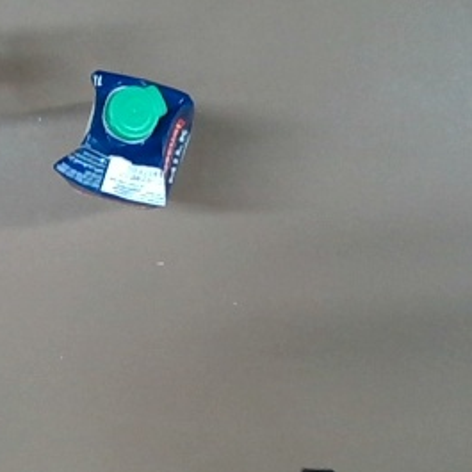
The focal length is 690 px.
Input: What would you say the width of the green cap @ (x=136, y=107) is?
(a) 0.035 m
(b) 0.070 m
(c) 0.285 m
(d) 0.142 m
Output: a
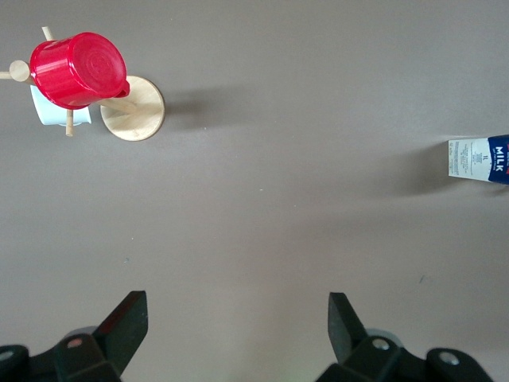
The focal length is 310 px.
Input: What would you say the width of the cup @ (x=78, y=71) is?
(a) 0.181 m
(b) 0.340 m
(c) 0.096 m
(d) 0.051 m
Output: c
